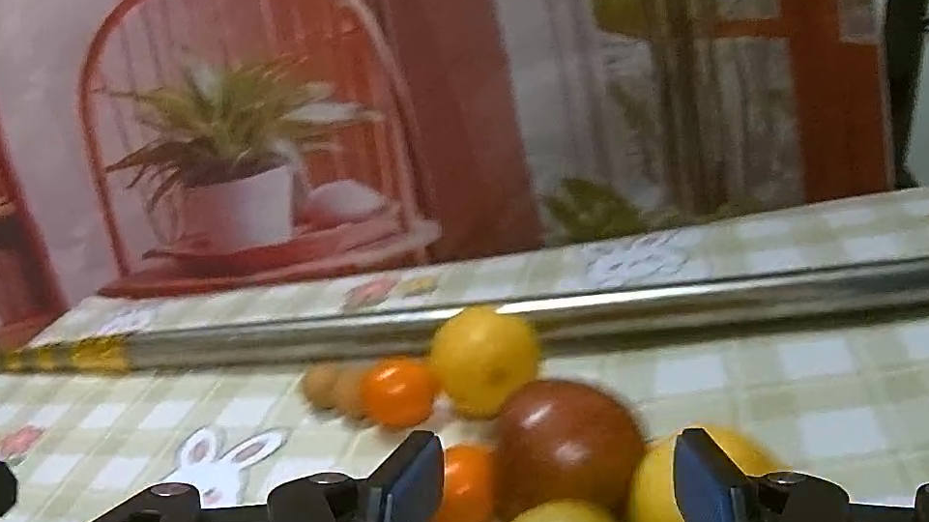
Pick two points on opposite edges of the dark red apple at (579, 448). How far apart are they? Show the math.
Actual span ≈ 5.8 cm
Edges: (496, 450), (644, 447)
Span in the image = √((644 − 496)² + (450 − 447)²) = 148 px
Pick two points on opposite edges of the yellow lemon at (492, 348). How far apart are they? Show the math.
Actual span ≈ 5.9 cm
Edges: (443, 395), (523, 319)
Span in the image = √((523 − 443)² + (395 − 319)²) = 110 px
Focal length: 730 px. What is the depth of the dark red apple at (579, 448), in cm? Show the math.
Depth = focal length × actual span / span in the image = 730 × 5.8 / 148 = 28.6 cm
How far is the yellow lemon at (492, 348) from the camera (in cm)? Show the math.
Depth = focal length × actual span / span in the image = 730 × 5.9 / 110 = 39.2 cm
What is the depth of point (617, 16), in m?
0.741
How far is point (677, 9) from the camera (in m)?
0.738
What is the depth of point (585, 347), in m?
0.446
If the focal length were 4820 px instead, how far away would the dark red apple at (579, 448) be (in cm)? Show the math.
Depth = focal length × actual span / span in the image = 4820 × 5.8 / 148 = 188.9 cm
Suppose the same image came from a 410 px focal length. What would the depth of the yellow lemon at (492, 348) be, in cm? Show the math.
Depth = focal length × actual span / span in the image = 410 × 5.9 / 110 = 22.0 cm
